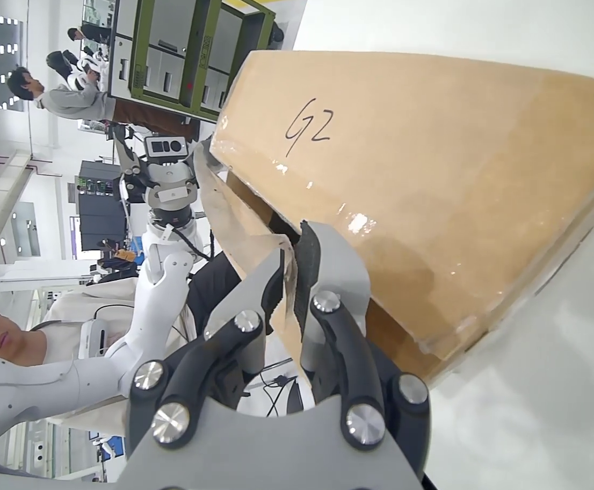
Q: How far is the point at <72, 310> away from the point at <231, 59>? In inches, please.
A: 66.2
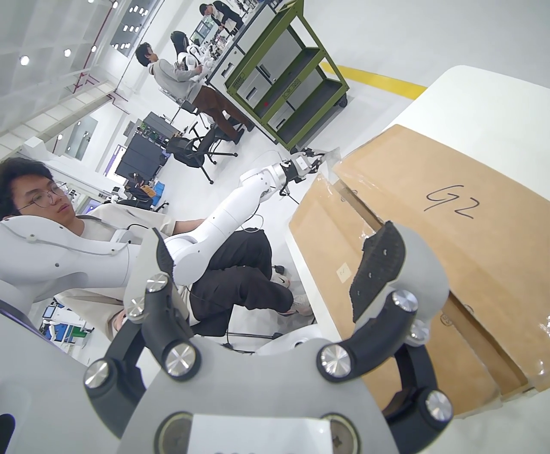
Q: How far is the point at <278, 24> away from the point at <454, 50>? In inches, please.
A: 42.2
